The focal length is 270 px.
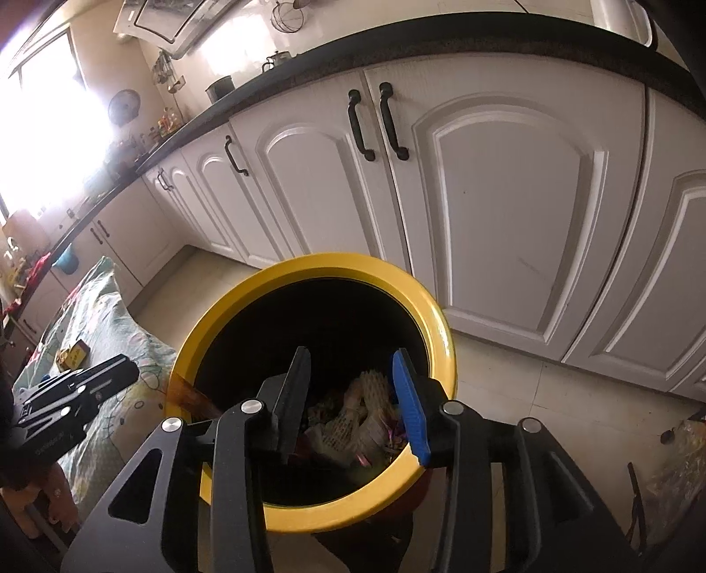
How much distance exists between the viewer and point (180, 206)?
3.713ft

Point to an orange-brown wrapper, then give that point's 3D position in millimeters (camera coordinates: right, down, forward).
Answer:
(190, 394), at (-164, 107, 228)

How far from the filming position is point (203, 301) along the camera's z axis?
123.1 centimetres

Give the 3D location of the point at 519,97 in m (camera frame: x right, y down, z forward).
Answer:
(0.202, -0.231, 0.214)

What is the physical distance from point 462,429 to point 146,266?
190.2cm

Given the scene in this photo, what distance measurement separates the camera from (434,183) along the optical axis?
0.390 metres

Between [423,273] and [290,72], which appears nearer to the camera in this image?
[290,72]

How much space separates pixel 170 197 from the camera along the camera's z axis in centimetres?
113.7

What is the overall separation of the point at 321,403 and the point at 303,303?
0.177m

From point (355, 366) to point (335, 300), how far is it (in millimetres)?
132

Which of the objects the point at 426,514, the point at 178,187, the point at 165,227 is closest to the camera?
the point at 426,514

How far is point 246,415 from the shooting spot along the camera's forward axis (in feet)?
0.232

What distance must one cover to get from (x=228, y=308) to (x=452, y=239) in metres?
0.376

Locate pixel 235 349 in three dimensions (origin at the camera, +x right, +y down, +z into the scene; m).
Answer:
(-0.138, 0.071, 0.299)

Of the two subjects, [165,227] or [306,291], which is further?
[165,227]

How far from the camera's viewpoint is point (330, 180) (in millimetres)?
511

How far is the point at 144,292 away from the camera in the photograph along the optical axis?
140.9 centimetres

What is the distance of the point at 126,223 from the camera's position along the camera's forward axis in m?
1.189
